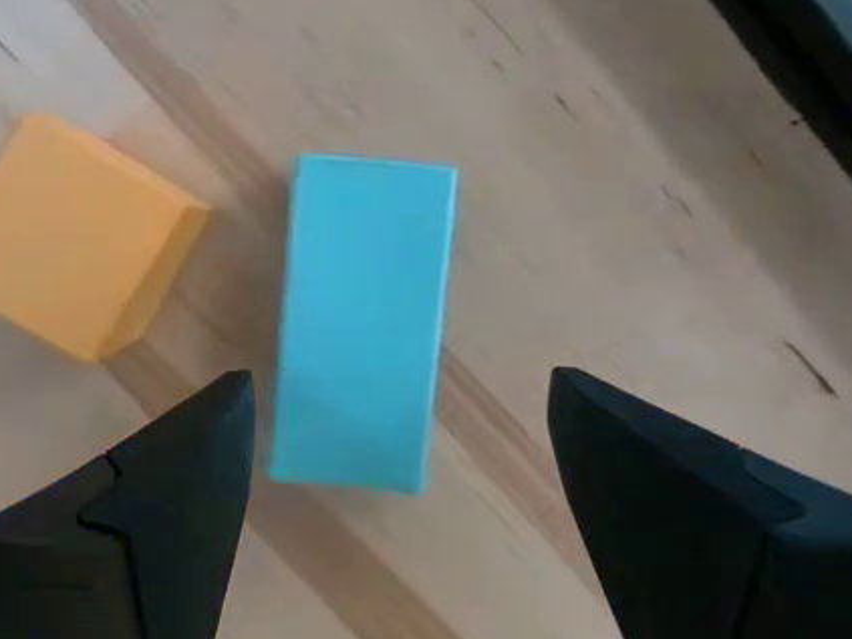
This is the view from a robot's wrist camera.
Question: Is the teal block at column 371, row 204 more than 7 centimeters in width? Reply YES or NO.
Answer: NO.

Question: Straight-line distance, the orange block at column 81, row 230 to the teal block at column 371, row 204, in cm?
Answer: ~4.8 centimeters.

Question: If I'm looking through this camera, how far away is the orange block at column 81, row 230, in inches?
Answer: ~3.9 inches.

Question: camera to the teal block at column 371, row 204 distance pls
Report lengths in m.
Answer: ~0.114 meters.

